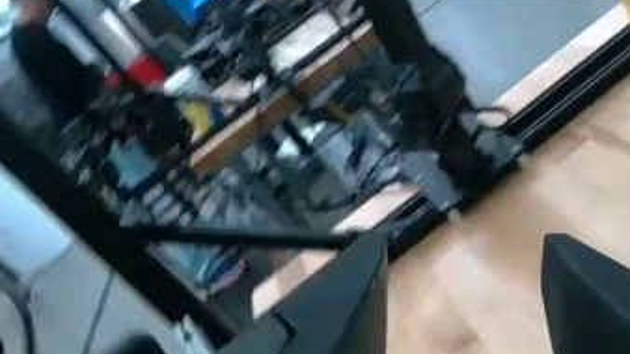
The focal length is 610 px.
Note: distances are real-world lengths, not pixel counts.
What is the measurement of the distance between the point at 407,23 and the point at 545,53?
2.606 meters

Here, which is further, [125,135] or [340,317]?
[125,135]

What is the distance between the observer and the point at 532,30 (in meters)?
3.284

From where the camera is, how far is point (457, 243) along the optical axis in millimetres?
667

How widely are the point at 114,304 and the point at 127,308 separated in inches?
9.23

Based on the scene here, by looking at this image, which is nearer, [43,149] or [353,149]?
[43,149]

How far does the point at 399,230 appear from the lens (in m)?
0.730

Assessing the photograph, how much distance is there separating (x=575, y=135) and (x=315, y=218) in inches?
68.47

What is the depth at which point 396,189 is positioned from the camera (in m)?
0.860

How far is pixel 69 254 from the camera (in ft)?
19.091

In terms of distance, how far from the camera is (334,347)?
66mm

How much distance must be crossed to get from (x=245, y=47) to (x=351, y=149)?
1.017 meters

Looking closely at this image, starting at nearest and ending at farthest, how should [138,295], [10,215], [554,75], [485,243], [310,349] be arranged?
[310,349], [485,243], [138,295], [554,75], [10,215]

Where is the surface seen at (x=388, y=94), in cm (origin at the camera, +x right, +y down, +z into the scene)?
(8.6, -9.5, 68.8)

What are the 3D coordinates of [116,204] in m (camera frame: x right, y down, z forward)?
(-0.206, 0.028, 0.684)

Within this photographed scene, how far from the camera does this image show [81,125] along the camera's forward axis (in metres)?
2.187

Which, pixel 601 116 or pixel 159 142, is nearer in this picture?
pixel 601 116

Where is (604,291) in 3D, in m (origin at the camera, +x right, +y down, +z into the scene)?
(0.039, 0.015, 0.076)

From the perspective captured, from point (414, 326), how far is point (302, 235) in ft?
0.574

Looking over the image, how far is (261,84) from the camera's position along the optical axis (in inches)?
81.43

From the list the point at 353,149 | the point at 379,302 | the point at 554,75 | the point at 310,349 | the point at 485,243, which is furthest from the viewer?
the point at 353,149

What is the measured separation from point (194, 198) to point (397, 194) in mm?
1372

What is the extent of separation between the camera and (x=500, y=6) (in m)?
3.955
